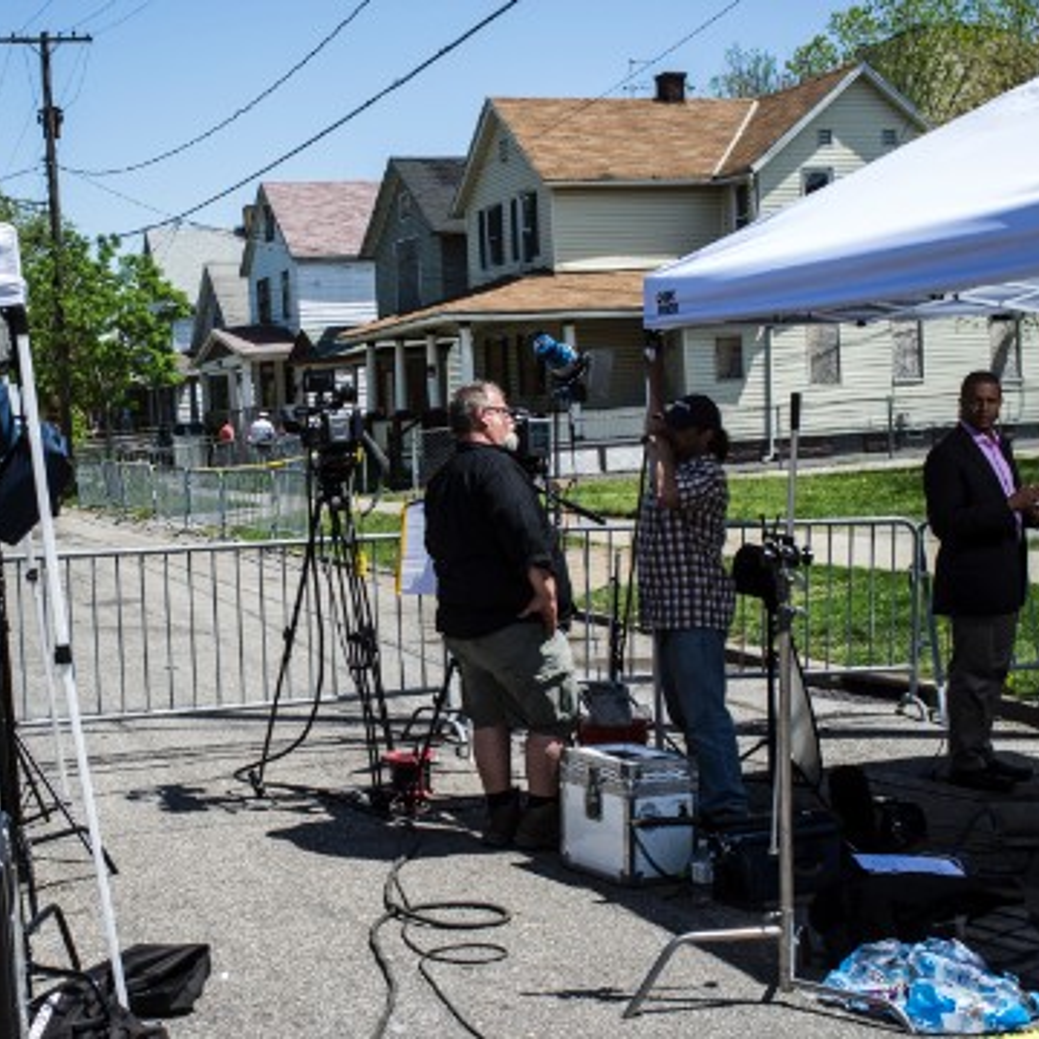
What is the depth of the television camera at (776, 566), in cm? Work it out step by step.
Edges: (731, 564), (811, 564)
Actual span ≈ 28.2 cm
Span in pixels = 811 − 731 = 80 px
Focal length ≈ 1580 px
Depth = focal length × actual span ÷ span in pixels = 1580 × 28.2 ÷ 80 = 557.0 cm
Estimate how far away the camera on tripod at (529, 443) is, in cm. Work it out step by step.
Edges: (532, 414), (532, 476)
Actual span ≈ 28.7 cm
Span in pixels = 476 − 414 = 62 px
Depth = focal length × actual span ÷ span in pixels = 1580 × 28.7 ÷ 62 = 731.4 cm
